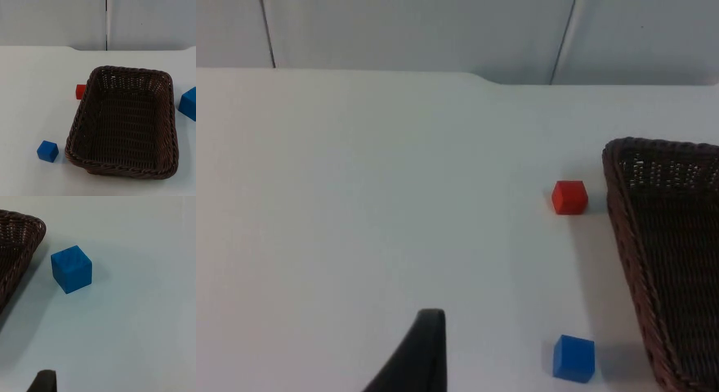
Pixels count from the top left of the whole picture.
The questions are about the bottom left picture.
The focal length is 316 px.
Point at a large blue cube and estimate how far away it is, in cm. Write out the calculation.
Position in the image: (71, 269)
Edges: (64, 249), (81, 288)
Apparent size = √((81 - 64)² + (288 - 249)²) = 43 px
Real size ≈ 6.7 cm
Depth = focal length · real size / apparent size = 316 · 6.7 / 43 = 49.2 cm
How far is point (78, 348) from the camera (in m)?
0.443
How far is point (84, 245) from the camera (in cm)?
58.8
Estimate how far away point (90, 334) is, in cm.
45.8
